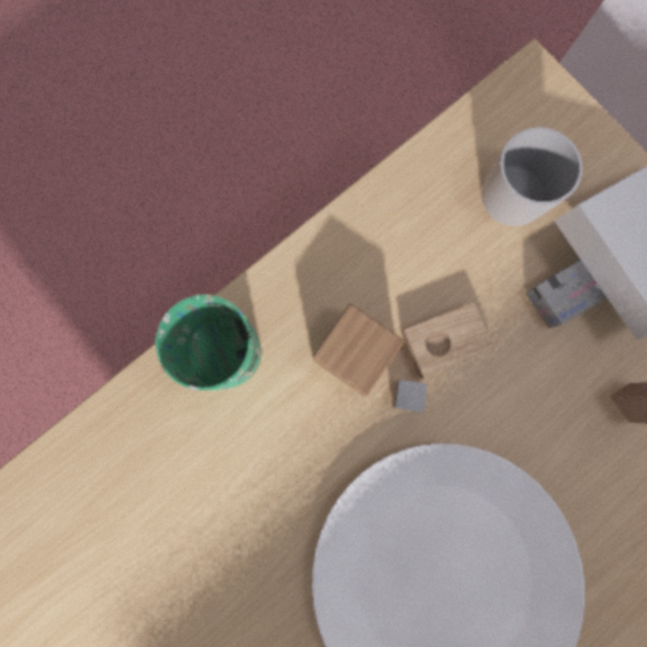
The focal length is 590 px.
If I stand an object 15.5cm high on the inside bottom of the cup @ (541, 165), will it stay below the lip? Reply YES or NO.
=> NO
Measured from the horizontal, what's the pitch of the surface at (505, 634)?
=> 1 degree
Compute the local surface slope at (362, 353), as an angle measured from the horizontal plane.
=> 0 degrees
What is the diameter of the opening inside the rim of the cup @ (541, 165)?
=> 7.1cm
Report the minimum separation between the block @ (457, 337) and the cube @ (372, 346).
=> 0.9cm
